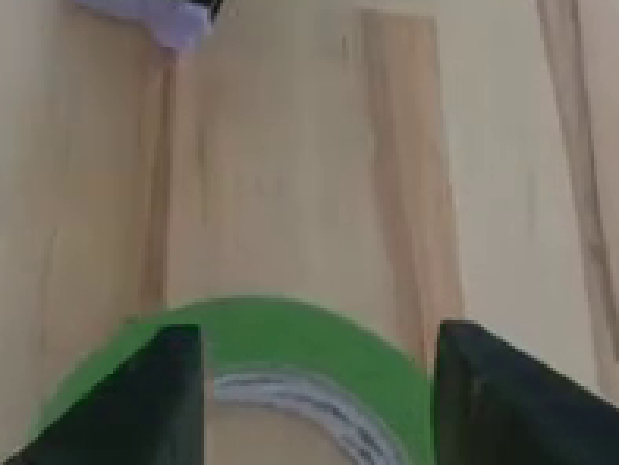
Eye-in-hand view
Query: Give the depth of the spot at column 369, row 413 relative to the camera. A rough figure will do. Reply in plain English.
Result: The spot at column 369, row 413 lies at roughly 27 centimetres from the camera.
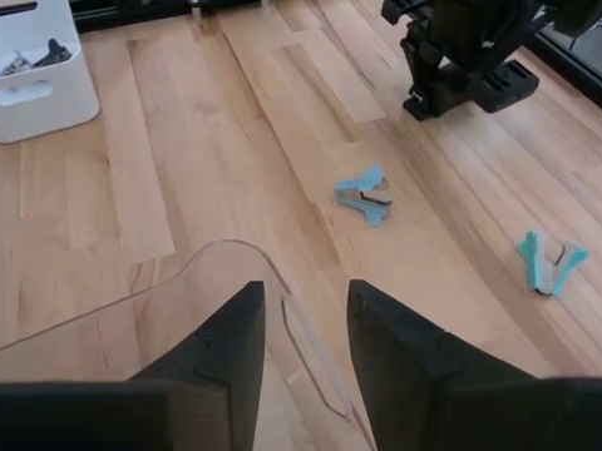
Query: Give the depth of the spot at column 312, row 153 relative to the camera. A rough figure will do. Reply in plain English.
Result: The spot at column 312, row 153 lies at roughly 45 centimetres from the camera.
